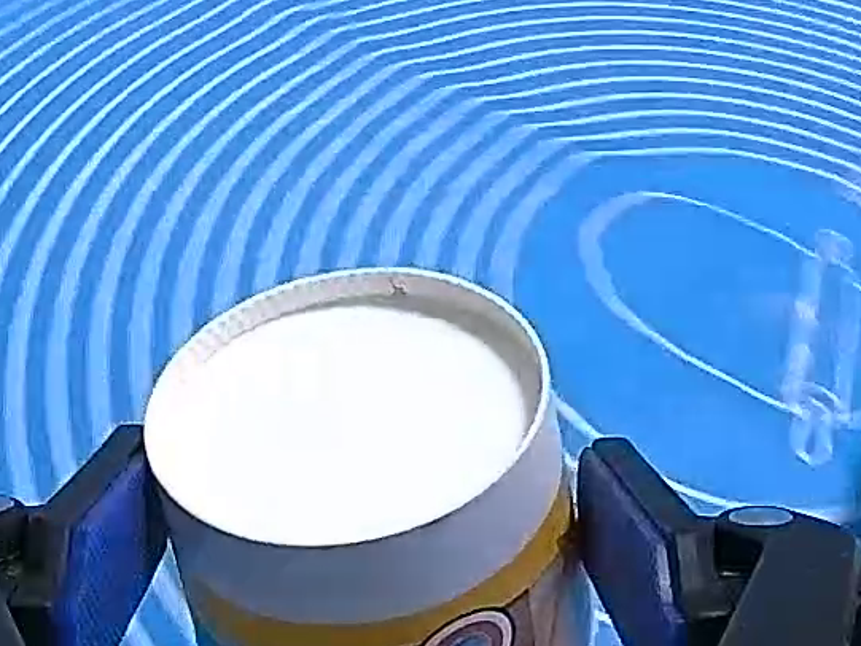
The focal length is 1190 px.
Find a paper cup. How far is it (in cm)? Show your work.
Pixel: (350, 438)
Opposite edges: (179, 578), (571, 505)
Span in pixels = sqrt((571 - 179)**2 + (578 - 505)**2) = 399 px
True span ~ 4.4 cm
Depth = focal length * true span / span in pixels = 1190 * 4.4 / 399 = 13.1 cm
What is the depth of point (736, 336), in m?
0.29
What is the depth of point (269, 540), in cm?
11.6
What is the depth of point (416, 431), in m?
0.13
